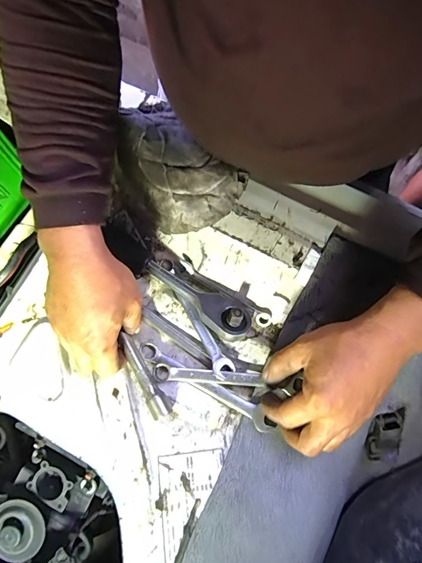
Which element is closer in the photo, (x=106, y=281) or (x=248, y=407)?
(x=106, y=281)

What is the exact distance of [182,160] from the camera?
18.00 inches

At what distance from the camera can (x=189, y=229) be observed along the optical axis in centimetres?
45.4

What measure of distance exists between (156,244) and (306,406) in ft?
0.848

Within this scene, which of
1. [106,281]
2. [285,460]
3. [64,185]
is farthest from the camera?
[285,460]

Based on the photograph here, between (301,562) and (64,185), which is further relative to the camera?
(301,562)

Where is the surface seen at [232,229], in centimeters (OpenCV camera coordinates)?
(2.5, -6.0, 44.7)

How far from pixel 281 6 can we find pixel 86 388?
0.388 m

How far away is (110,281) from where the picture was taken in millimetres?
364

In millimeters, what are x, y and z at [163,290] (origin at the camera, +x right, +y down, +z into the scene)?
(-57, 10, 468)

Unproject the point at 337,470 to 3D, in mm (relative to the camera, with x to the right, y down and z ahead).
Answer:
(135, 201, 415)

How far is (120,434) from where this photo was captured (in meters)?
0.412

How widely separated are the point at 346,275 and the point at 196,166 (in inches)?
8.34

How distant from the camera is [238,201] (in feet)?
1.495

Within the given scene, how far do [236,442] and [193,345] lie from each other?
11.3 centimetres

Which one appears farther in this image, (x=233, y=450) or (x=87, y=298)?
(x=233, y=450)

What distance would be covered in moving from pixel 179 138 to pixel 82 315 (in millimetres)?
240

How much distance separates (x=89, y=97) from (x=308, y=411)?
1.103ft

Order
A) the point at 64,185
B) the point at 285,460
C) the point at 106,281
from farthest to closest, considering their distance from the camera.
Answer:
the point at 285,460, the point at 106,281, the point at 64,185

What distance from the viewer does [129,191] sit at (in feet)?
1.561

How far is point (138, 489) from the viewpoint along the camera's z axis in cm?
39.6

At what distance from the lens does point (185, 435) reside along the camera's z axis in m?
0.418

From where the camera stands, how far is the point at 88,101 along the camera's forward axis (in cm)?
33.7
